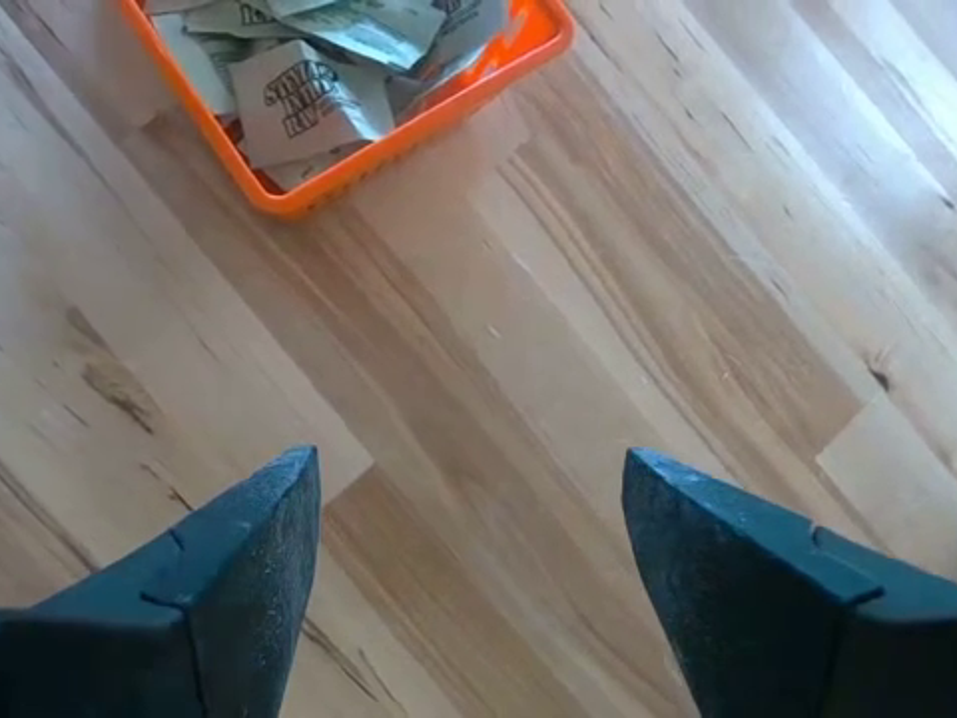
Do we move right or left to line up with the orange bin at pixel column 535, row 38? right
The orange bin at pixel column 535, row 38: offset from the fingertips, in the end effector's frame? right by 0.026 meters / up by 0.079 meters / forward by 0.128 meters
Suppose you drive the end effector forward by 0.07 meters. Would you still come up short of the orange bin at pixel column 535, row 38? yes
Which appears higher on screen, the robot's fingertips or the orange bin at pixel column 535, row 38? the orange bin at pixel column 535, row 38
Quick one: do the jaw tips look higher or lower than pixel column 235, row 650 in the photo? higher
